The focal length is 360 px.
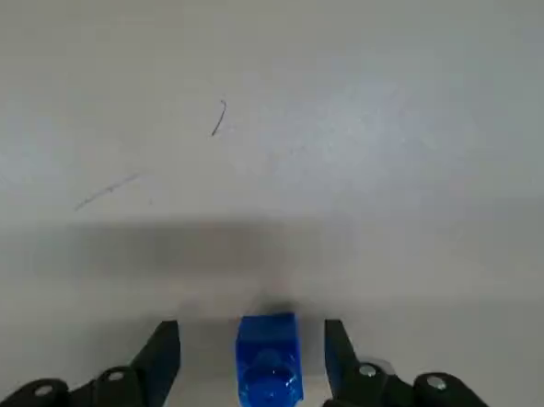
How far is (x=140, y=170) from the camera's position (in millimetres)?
196

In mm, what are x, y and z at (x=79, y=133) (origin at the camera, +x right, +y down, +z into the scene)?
(-106, -38, 195)

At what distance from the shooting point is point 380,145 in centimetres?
19.4

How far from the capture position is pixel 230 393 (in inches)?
7.84

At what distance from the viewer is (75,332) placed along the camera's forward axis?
7.81 inches

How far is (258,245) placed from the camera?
197 millimetres

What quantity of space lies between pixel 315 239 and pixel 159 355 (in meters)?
0.10

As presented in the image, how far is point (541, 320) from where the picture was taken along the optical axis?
197mm

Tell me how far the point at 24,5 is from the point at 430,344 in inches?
11.44

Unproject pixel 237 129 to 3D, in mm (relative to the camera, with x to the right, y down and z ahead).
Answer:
(-19, -41, 195)

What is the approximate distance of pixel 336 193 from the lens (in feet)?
0.64

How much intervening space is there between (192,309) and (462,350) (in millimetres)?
153

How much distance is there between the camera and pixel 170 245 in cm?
19.7

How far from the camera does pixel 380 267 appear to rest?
0.20 meters

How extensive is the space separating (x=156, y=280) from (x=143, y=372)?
0.09 m

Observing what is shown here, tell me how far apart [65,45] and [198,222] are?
12.1 centimetres

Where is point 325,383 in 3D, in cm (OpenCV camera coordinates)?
(3.0, 10.2, 19.9)
